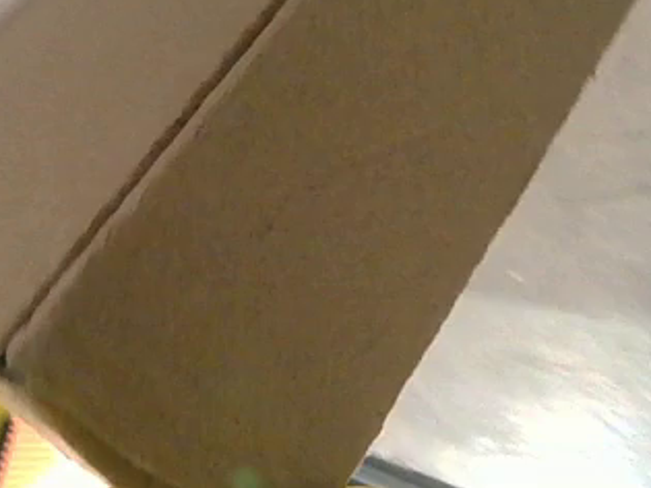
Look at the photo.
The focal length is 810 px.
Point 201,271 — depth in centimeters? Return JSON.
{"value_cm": 7.9}
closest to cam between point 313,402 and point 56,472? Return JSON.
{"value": "point 313,402"}
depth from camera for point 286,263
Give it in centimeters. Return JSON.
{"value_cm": 8.5}
